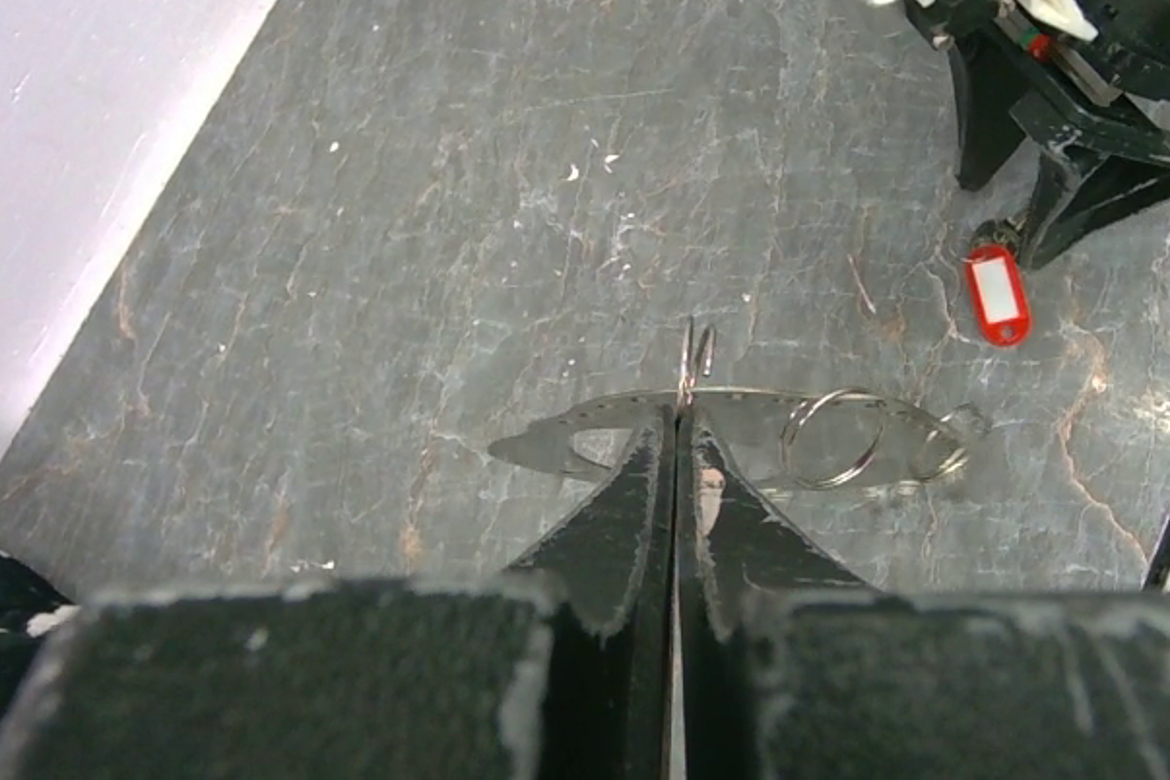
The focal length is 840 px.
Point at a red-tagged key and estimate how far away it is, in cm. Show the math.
Position in the image: (992, 266)
Edges: (986, 245), (1011, 344)
Apparent size = √((1011 − 986)² + (344 − 245)²) = 102 px
Real size ≈ 4.8 cm
Depth = focal length × real size / apparent size = 840 × 4.8 / 102 = 39.5 cm
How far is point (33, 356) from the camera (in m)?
0.628
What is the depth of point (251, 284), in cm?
57.4
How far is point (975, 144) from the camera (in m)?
0.352
